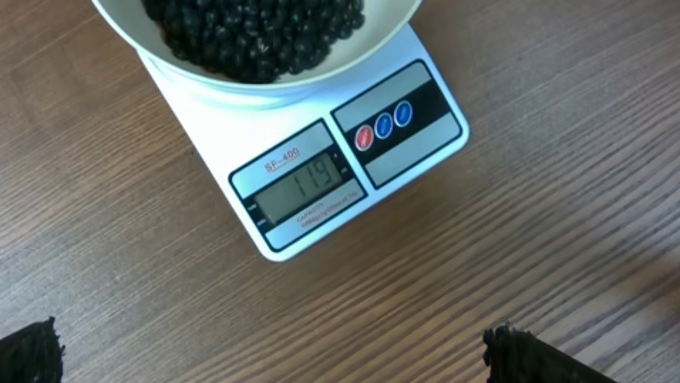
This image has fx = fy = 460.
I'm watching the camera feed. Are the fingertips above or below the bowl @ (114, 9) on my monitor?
Below.
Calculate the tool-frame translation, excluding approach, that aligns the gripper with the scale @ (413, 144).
Right 8 centimetres, then down 3 centimetres.
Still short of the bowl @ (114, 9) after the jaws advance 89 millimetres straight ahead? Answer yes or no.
Yes.
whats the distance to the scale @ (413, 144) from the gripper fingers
Approximately 22 centimetres.
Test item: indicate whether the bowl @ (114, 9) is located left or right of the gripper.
Left.
